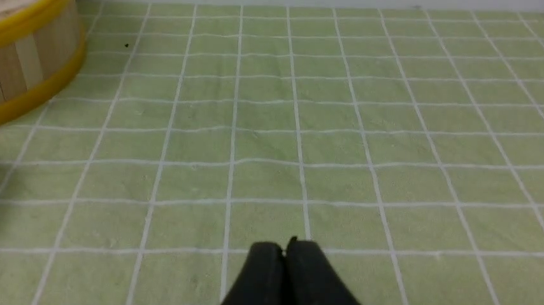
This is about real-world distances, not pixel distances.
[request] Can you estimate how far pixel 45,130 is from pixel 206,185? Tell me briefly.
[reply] Going straight from pixel 206,185 to pixel 45,130 covers 13.4 centimeters.
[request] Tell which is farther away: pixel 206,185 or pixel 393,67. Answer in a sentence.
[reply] Ranking pixel 206,185 and pixel 393,67 by depth, the farther comes out as pixel 393,67.
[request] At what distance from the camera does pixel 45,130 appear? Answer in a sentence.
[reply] Relative to the camera, pixel 45,130 sits at a depth of 41.8 centimeters.
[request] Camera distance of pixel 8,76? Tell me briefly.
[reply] The range from the camera to pixel 8,76 is 41.1 centimeters.
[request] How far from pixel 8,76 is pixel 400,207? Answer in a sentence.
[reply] The actual distance between pixel 400,207 and pixel 8,76 is close to 28.7 centimeters.
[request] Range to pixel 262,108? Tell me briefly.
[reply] Judging by eye, pixel 262,108 is 44.9 centimeters from the camera.
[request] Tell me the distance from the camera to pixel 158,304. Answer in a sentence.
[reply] From where the picture was taken, pixel 158,304 is about 29.8 centimeters away.
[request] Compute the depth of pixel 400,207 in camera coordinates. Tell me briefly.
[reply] Pixel 400,207 lies at roughly 36.2 centimeters from the camera.
